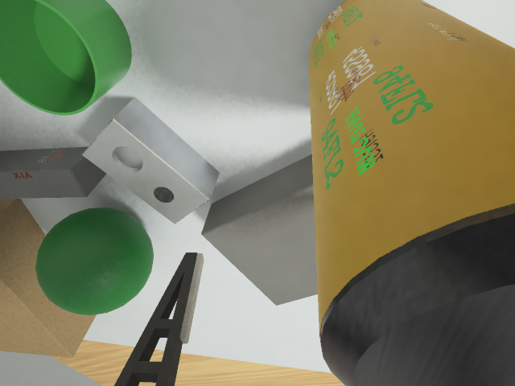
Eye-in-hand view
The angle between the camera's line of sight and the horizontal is 51 deg.
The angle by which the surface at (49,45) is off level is 0 deg.
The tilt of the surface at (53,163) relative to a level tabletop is 90 deg.
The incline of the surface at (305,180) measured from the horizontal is 90 deg.
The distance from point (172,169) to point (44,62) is 7.9 cm.
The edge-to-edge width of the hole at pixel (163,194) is 1.1 cm.
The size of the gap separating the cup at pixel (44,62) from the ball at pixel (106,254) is 6.8 cm.
